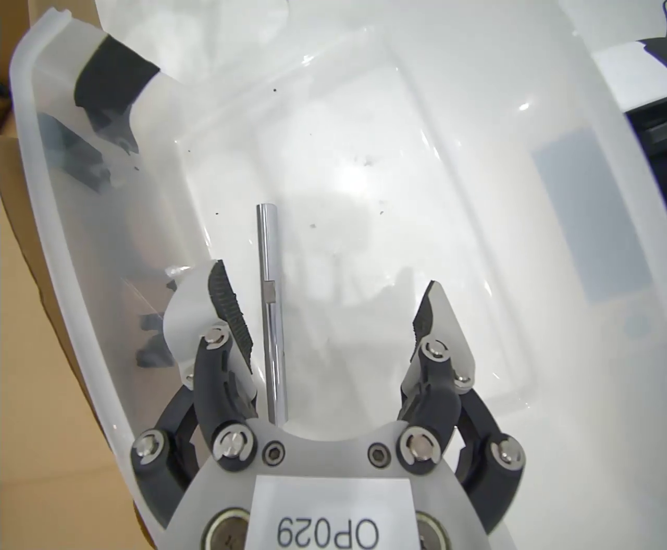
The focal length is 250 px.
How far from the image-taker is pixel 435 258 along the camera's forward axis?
0.520 ft

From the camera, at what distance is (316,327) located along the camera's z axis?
173 millimetres

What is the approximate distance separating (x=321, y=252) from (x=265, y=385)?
0.103 m

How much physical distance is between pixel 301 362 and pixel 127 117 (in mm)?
202

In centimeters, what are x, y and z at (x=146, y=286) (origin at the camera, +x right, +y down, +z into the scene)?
(-9.5, 0.3, 13.2)

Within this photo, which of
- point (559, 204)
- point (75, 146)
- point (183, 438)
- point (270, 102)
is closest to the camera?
point (183, 438)

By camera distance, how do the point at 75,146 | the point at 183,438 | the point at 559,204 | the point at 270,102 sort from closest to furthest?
the point at 183,438 < the point at 75,146 < the point at 559,204 < the point at 270,102

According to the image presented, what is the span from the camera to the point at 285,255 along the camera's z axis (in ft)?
0.574

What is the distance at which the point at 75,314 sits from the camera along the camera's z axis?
0.097 metres

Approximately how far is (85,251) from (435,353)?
15.2cm

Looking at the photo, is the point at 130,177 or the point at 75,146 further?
the point at 130,177

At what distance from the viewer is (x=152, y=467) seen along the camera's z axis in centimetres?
6.2

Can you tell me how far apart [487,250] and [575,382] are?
0.323 feet

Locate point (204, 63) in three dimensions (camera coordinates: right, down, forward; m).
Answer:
(-0.093, -0.168, 0.183)

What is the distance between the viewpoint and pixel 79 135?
122 mm

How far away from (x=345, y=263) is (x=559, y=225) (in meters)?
0.133

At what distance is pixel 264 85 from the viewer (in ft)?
0.573

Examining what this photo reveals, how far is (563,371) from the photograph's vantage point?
14.5 centimetres

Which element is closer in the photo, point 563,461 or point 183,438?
point 183,438

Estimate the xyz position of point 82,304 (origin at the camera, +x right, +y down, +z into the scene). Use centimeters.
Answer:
(-10.1, 1.0, 9.9)

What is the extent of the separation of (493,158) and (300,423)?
0.711 ft

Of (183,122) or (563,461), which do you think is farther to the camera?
(183,122)

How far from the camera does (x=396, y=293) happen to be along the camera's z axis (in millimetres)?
163
